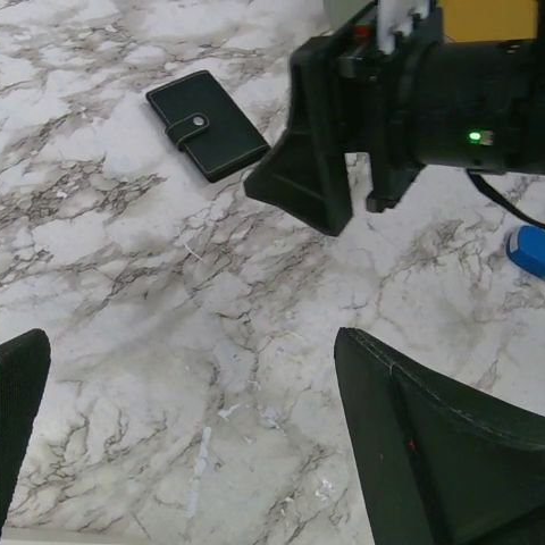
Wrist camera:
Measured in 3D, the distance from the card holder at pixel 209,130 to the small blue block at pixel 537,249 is 0.35m.
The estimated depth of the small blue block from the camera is 0.49m.
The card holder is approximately 0.11m in width.
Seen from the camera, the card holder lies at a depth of 0.45m.
